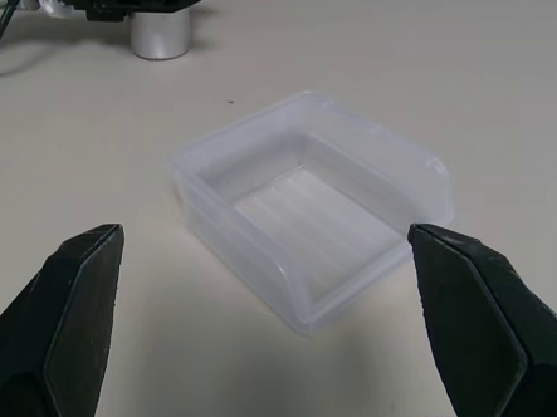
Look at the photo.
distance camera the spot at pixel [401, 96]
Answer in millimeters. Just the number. 386
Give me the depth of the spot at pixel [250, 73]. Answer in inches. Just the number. 16.2
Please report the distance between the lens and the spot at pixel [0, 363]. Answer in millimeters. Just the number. 70
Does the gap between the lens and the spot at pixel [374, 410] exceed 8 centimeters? Yes.
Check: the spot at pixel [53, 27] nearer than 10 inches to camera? No.
